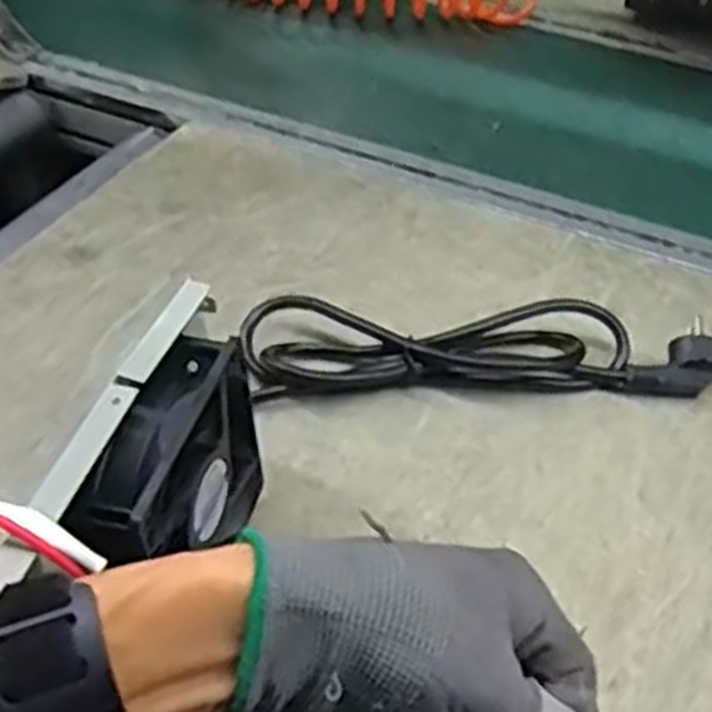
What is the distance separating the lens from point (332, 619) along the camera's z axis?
1.009 ft

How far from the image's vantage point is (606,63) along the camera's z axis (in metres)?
0.997

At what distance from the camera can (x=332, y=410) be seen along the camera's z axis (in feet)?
2.112

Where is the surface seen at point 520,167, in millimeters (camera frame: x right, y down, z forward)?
(148, -169, 858)

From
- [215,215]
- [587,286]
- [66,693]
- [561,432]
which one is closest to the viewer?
[66,693]

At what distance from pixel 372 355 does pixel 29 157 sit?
468 millimetres

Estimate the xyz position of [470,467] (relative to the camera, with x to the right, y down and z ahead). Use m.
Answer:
(0.073, 0.070, 0.611)

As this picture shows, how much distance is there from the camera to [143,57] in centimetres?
114.1

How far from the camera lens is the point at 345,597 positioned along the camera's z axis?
0.311 meters

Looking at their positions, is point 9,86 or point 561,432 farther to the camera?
point 9,86

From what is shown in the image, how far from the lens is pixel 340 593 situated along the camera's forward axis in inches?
12.27

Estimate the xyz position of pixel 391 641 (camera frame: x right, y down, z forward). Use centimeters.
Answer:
(1.2, 9.0, 30.8)

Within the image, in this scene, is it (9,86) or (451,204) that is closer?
(451,204)

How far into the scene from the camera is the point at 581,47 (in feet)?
3.361

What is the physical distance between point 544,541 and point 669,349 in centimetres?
17.5

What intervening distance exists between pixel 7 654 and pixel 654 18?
100.1cm

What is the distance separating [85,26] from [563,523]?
957 mm

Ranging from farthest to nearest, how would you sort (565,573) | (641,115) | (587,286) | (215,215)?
1. (641,115)
2. (215,215)
3. (587,286)
4. (565,573)

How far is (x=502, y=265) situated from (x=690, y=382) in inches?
7.57

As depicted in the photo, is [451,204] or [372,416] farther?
[451,204]

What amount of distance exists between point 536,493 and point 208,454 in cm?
21.1

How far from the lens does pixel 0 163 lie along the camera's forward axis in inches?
37.01

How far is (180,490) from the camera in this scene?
46.9cm
